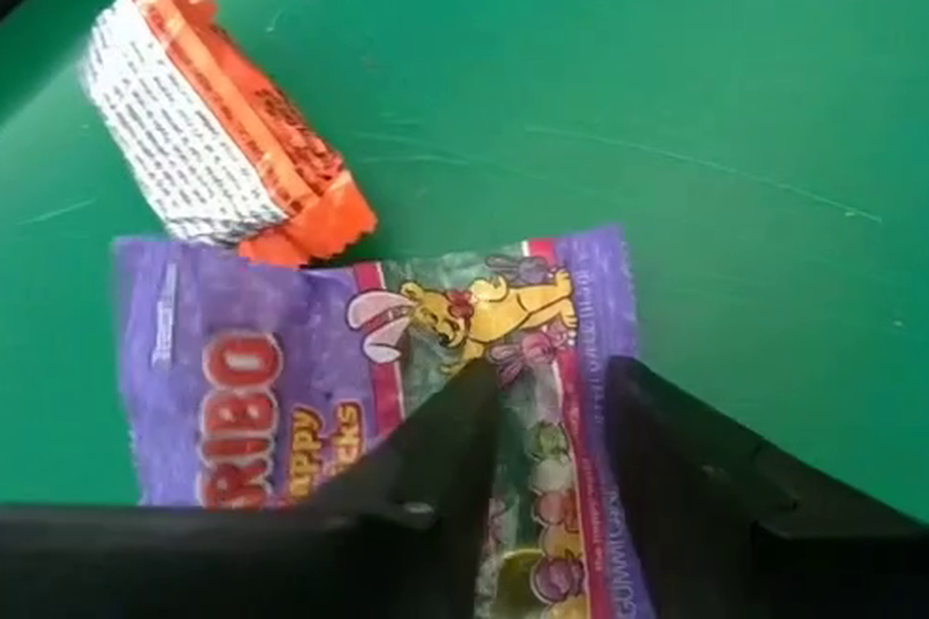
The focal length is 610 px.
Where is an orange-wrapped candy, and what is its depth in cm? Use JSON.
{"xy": [212, 119], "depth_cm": 9.7}
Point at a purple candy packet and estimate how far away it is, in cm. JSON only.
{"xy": [382, 414], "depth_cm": 10.2}
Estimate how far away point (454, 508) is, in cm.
6.5
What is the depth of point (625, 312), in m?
0.100
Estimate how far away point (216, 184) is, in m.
0.097
